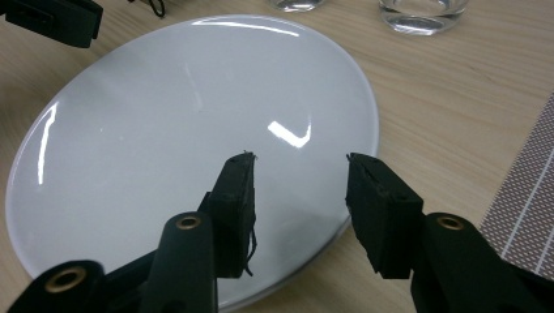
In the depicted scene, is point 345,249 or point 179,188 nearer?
point 345,249

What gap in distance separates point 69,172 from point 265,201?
0.12 meters

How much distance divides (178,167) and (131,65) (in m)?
0.09

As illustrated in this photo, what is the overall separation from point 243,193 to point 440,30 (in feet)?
0.74

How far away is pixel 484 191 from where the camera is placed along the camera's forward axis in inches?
5.79

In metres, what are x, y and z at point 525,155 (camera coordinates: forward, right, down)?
(0.155, 0.137, -0.001)

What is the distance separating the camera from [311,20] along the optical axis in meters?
0.25

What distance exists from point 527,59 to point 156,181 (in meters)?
0.26

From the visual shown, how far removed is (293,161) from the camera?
0.544 feet

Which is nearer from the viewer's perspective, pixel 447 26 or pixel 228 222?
pixel 228 222

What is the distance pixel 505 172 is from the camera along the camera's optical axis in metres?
0.15

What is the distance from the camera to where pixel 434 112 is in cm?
17.9

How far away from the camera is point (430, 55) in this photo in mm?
208

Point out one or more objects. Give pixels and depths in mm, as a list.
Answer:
- plate [182, 131]: 193 mm

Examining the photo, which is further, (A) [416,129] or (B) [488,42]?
(B) [488,42]

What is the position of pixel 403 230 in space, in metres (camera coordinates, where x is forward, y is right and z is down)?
(0.072, 0.032, 0.019)

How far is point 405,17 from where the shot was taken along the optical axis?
0.22 m

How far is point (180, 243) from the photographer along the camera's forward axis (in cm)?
6.2
